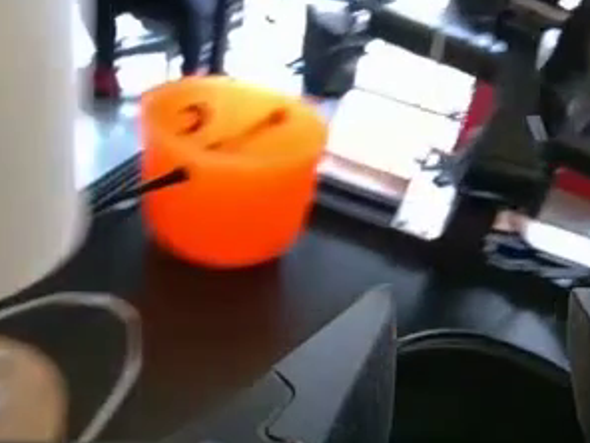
From this vantage point, how far off is the point at (x=80, y=356)? (in cm)
=> 51.1 cm
From this vantage point, how far off is the point at (x=485, y=140)? (in cm)
=> 64.2 cm
From this vantage point, how far off is the point at (x=2, y=430)? (in cm)
=> 40.7 cm
From this vantage point, how far off is the point at (x=6, y=366)? (in cm)
=> 45.1 cm
From this vantage point, how far off is the point at (x=585, y=150)? (in cm)
=> 95.7 cm
From this vantage point, how far off is the point at (x=118, y=36)? (in cm)
=> 277.5 cm
